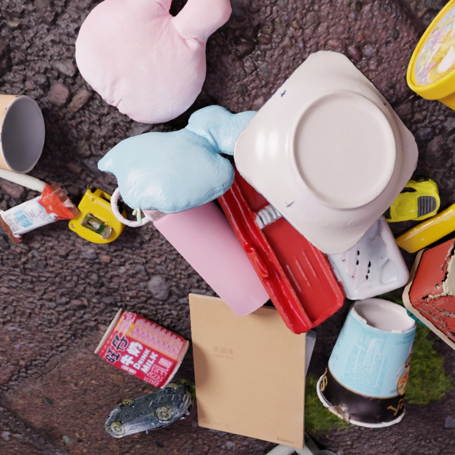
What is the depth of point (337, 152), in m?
0.541
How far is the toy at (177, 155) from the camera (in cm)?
55.5
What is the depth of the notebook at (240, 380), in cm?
73.5
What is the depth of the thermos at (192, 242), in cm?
62.9
